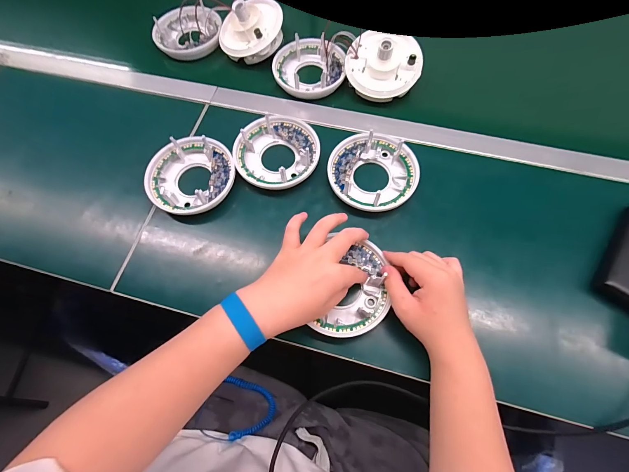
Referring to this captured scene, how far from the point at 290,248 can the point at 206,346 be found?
0.138m

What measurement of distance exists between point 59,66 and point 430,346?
790mm

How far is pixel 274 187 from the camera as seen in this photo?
0.461m

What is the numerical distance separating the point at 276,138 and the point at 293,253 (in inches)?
9.20

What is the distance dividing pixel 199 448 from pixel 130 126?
1.666 ft

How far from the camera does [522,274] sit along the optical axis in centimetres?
40.6

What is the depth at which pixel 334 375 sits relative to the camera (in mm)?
607

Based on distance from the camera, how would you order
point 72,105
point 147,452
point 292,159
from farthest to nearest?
1. point 72,105
2. point 292,159
3. point 147,452

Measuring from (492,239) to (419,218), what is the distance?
0.104 m

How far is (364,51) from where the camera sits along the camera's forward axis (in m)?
0.518

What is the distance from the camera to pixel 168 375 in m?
0.287

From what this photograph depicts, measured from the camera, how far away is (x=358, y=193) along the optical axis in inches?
17.99

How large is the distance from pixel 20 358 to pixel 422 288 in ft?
3.839

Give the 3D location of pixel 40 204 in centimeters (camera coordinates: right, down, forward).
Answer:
(-42.7, -4.9, 47.7)

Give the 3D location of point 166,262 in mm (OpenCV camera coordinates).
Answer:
(-207, 37, 428)

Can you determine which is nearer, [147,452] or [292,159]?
[147,452]

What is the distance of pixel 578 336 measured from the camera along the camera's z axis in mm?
370

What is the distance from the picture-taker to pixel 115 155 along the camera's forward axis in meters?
0.504

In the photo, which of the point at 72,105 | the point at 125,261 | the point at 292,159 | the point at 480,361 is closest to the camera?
the point at 480,361

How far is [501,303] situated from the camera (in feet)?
1.304

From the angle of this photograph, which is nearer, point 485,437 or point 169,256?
point 485,437

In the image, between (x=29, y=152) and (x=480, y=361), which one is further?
(x=29, y=152)

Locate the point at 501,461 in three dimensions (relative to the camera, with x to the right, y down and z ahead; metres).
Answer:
(0.178, 0.215, 0.293)
